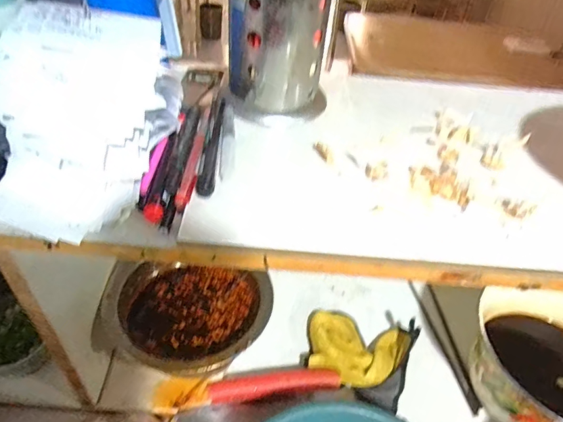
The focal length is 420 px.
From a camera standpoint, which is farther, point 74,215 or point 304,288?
point 304,288

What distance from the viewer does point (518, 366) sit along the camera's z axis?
0.635 metres

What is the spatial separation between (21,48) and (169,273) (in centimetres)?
38.8

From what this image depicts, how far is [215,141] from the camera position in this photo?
0.390 metres

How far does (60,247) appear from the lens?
324 mm

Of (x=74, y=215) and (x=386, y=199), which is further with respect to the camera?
(x=386, y=199)

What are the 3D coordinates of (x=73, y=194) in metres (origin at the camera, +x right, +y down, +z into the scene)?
(-0.162, -0.013, 0.323)

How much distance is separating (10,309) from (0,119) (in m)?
0.366

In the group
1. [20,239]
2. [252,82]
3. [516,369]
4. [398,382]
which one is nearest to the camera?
[20,239]

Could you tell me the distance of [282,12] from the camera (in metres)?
0.388

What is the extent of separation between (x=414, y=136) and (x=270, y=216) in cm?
19.2

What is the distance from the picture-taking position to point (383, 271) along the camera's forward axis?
33.0 cm

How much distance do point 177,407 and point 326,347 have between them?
21.9 centimetres

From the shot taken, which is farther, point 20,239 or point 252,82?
point 252,82

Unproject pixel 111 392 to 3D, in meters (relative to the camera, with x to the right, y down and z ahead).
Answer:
(-0.228, 0.243, 0.546)

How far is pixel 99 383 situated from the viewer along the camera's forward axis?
1.753 feet

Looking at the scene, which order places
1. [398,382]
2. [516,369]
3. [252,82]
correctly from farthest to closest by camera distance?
[516,369] → [398,382] → [252,82]

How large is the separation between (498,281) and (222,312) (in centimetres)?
36.8

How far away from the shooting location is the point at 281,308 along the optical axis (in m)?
0.673

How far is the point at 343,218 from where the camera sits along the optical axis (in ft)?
1.161

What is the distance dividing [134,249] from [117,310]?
0.884ft

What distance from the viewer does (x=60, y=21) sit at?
30.5cm

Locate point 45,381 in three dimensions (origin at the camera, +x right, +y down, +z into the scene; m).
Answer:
(-0.316, 0.229, 0.544)
